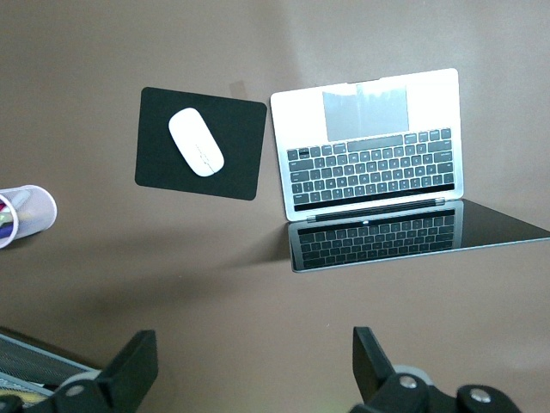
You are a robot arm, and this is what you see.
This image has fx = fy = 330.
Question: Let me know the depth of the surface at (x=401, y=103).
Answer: 536 mm.

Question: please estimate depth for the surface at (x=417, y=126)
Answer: 542 mm.

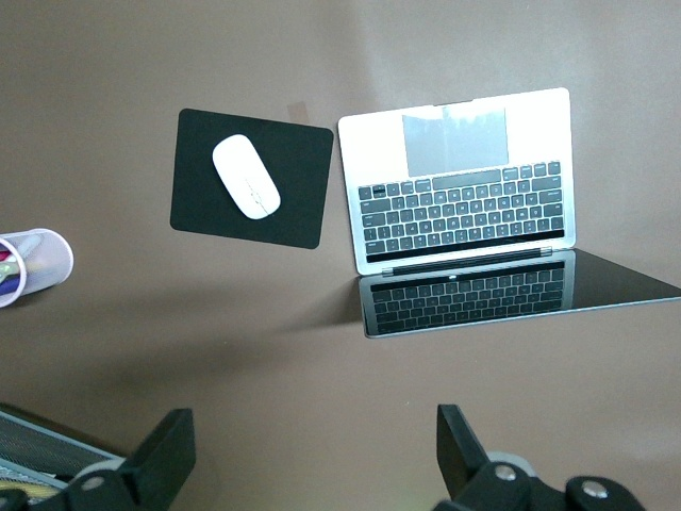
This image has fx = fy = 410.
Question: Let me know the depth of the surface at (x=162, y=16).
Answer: 521 mm.

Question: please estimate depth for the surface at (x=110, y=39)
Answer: 525 mm.

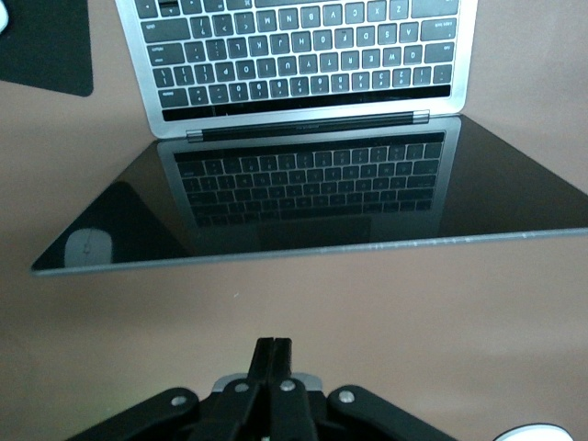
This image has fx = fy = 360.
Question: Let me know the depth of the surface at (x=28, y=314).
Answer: 452 mm.

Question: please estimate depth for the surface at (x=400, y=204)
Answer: 207 mm.

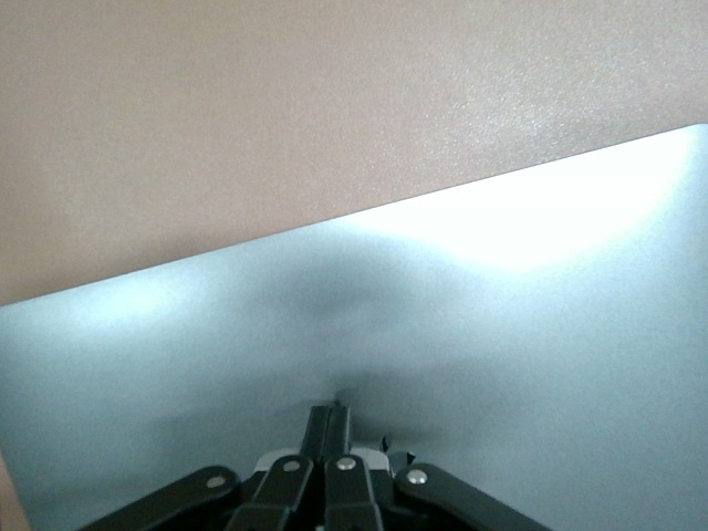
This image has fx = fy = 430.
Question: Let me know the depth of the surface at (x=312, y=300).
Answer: 168 mm.

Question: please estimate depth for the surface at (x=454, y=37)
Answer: 156 mm.

